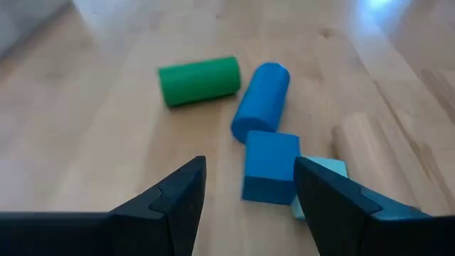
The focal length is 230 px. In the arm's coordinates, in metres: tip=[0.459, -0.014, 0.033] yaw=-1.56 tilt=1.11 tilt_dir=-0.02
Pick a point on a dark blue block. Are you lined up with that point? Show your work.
Dark blue block: at (272, 148)
Where the gripper would land, going straight down: (248, 182)
Offset right in the image ≈ 0.013 m
Offset up in the image ≈ 0.018 m
Image right, in the arm's axes = (cos(yaw), sin(yaw)) = (cos(-1.56), sin(-1.56)) = (0.011, -1.000)
Image up, in the arm's axes = (-sin(yaw), cos(yaw)) = (1.000, 0.011)
Move = offset right × image right + offset up × image up = 0.013 × (0.011, -1.000) + 0.018 × (1.000, 0.011) = (0.018, -0.013) m
Target = tip + move = (0.459, -0.014) + (0.018, -0.013) = (0.477, -0.027) m
Length of the move = √(0.018² + (-0.013)²) = 0.022 m
Lined up (within 0.02 m)? 0.022 ≥ 0.02, so no
